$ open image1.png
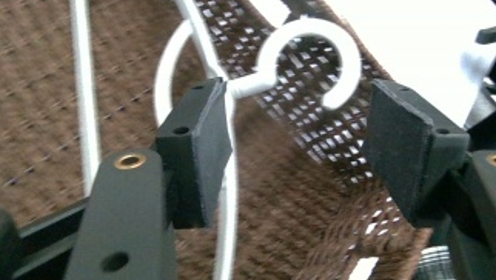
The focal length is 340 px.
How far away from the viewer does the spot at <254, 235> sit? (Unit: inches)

10.4 inches

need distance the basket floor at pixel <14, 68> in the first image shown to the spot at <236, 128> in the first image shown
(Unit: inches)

6.4 inches

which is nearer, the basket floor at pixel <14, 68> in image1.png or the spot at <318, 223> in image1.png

the basket floor at pixel <14, 68> in image1.png

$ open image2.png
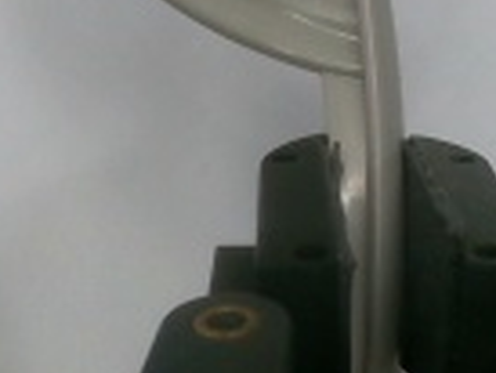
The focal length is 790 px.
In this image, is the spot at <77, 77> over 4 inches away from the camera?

yes

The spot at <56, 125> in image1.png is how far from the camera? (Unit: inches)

9.5 inches

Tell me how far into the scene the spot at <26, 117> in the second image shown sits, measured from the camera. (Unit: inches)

5.9 inches

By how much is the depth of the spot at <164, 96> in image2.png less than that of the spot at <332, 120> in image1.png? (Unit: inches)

4.8 inches

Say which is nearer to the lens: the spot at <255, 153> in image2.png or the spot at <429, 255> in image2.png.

the spot at <429, 255> in image2.png

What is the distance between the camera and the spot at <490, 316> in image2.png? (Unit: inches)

3.2 inches

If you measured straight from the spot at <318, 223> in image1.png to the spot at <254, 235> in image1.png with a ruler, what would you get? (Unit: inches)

2.4 inches

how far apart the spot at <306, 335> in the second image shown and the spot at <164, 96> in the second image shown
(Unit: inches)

3.0 inches

